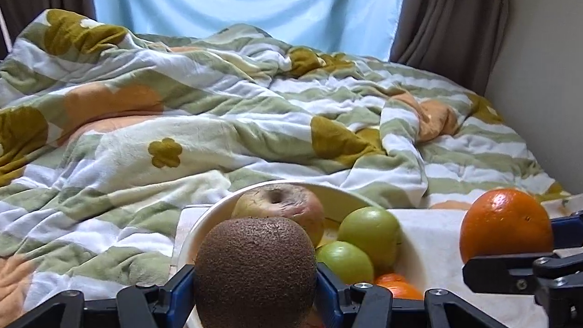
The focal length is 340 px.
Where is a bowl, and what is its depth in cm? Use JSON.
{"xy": [338, 202], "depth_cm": 30.6}
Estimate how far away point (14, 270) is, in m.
0.45
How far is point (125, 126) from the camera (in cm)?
65.0
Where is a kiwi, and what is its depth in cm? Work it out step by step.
Position in the image: (256, 267)
Endpoints: (194, 289), (314, 289)
Size in pixels = 314 - 194 = 120 px
Real size ≈ 4.5 cm
Depth = focal length * real size / size in pixels = 340 * 4.5 / 120 = 12.8 cm
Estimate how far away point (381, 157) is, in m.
0.62
